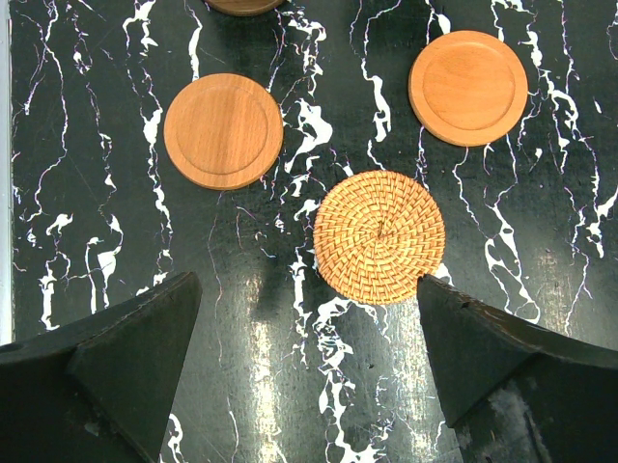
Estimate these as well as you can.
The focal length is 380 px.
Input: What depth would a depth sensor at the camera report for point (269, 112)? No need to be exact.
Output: I'd say 28 cm.
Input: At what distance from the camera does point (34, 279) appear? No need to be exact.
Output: Around 28 cm.
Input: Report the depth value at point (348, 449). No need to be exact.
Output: 27 cm or so.
